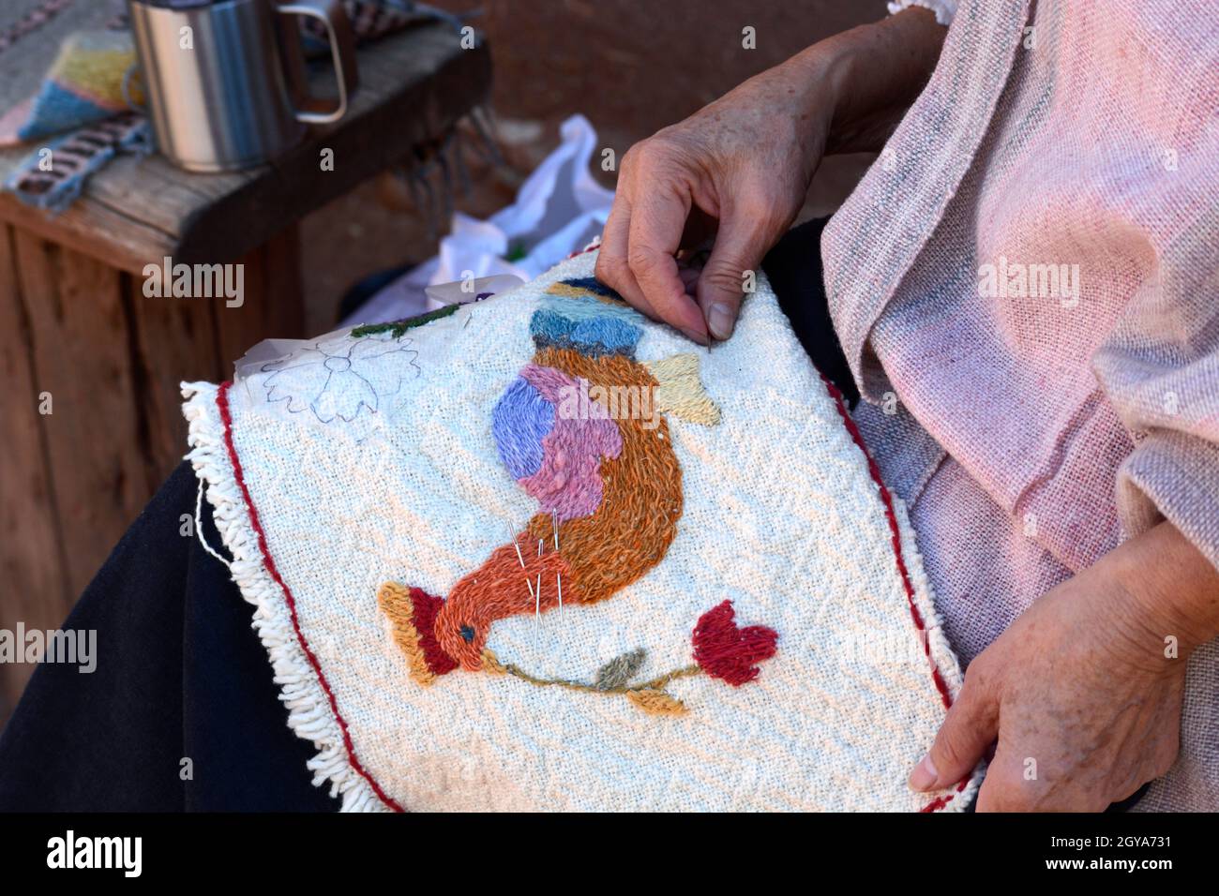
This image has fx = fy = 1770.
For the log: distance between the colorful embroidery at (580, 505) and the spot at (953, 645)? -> 0.170 meters
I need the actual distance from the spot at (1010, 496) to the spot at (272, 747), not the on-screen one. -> 0.331 meters
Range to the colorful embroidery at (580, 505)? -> 0.765 meters
